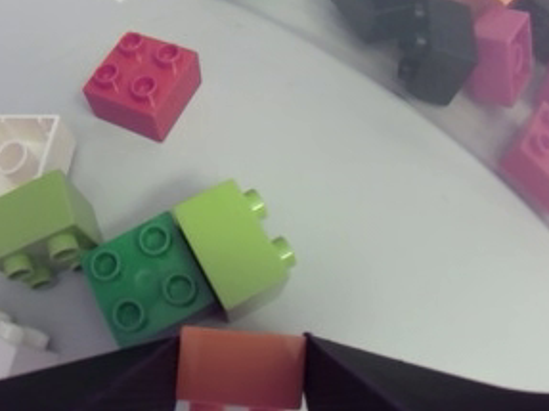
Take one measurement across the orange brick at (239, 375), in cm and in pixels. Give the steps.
True size ≈ 1.8 cm
Edges: (237, 406), (243, 331)
Size in pixels = √((243 - 237)² + (406 - 331)²) = 75 px
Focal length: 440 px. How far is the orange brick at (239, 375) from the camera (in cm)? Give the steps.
Distance from the camera = focal length · true size / size in pixels = 440 · 1.8 / 75 = 10.6 cm
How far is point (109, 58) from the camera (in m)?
0.147
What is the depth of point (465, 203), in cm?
15.1
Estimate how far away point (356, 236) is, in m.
0.147
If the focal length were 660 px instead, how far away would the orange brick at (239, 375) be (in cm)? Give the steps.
Distance from the camera = focal length · true size / size in pixels = 660 · 1.8 / 75 = 15.8 cm
